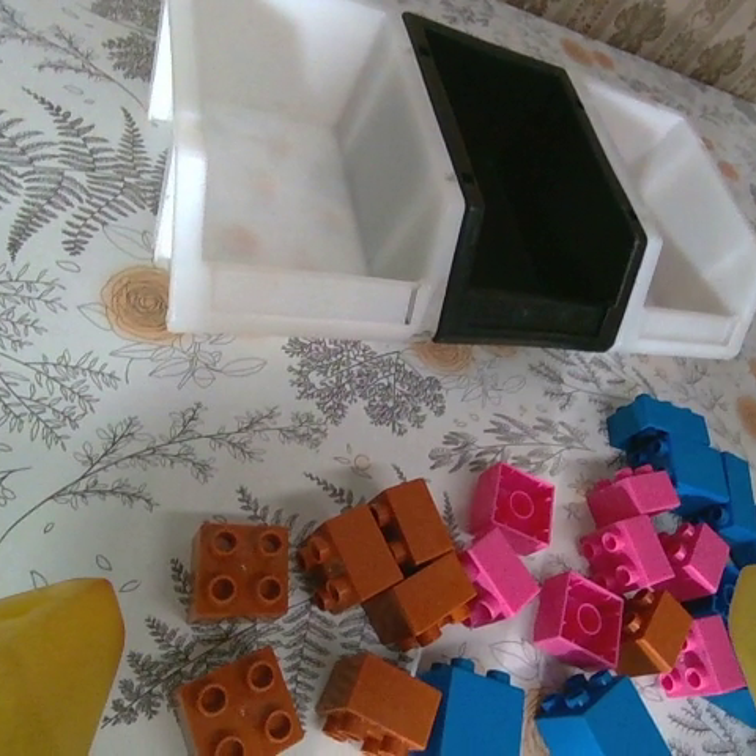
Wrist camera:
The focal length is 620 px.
[request] Quick check: the magenta brick near 577,622 wider than 8 centimetres?
[reply] Nope
[request] Compare the depth of the magenta brick near 577,622 and the orange-brown brick near 374,704. Which is farther?
[reply] The magenta brick
